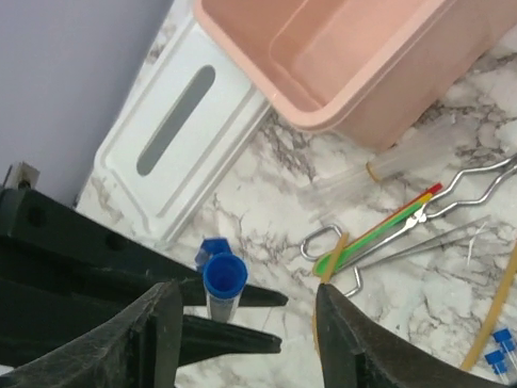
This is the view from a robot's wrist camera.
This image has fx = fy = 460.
- Is the blue plastic cap at <225, 275> broader than 2.5 centimeters? (Y/N)
= N.
- Keeping the pink plastic tub at <353, 46> where it is, which way must the blue plastic cap at <225, 275> be moved to reach it, right or left?
= right
- Okay, so there's the pink plastic tub at <353, 46>. Is the blue plastic cap at <225, 275> closer to the camera than that, or farther?
= closer
